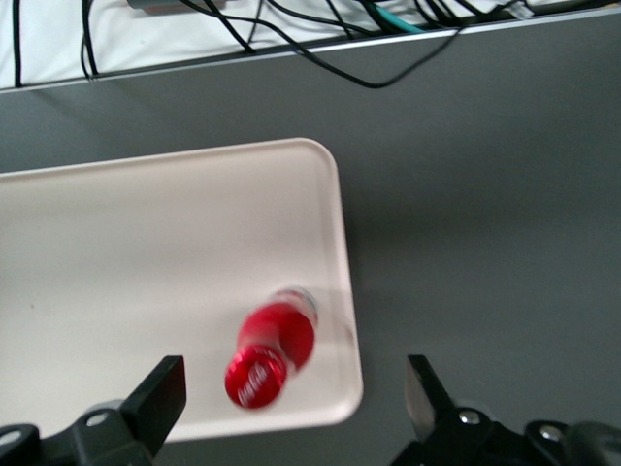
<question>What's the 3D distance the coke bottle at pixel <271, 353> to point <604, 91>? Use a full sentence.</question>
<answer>Between the coke bottle at pixel <271, 353> and point <604, 91>, the distance is 40.9 cm.</answer>
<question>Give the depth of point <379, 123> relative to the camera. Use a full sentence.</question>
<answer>The camera sees point <379, 123> at a depth of 36.4 cm.</answer>
